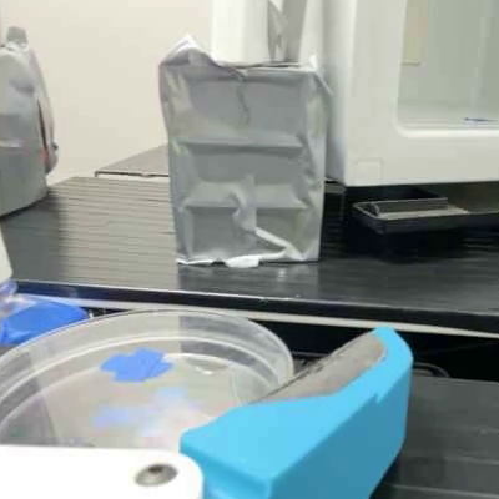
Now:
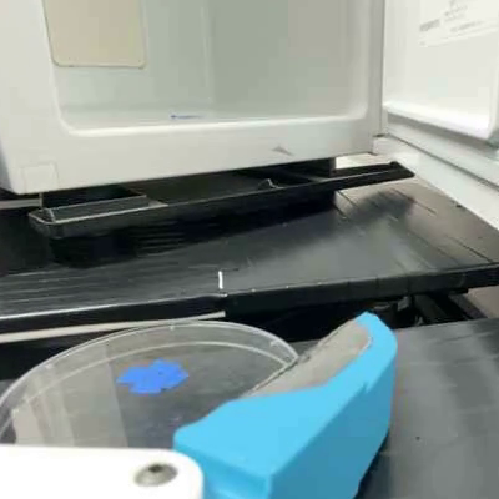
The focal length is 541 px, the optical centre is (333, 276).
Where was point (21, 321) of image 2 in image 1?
[362, 309]
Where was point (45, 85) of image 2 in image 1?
[391, 86]
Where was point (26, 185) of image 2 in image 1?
[355, 178]
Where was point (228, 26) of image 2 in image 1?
out of view
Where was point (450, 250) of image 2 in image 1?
out of view
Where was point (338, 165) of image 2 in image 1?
out of view
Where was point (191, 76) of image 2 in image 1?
[460, 76]
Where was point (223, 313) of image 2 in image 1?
out of view
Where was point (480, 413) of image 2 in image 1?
out of view
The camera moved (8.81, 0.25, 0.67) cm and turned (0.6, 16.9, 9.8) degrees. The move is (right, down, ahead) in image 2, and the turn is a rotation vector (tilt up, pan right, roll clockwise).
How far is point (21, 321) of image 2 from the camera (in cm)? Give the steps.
Match in image 1: (362, 309)
Lens distortion: too large to triangulate
Depth ≈ 26.9 cm
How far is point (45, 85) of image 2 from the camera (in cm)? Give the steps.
Match in image 1: (391, 86)
Lens distortion: too large to triangulate
Depth ≈ 33.0 cm
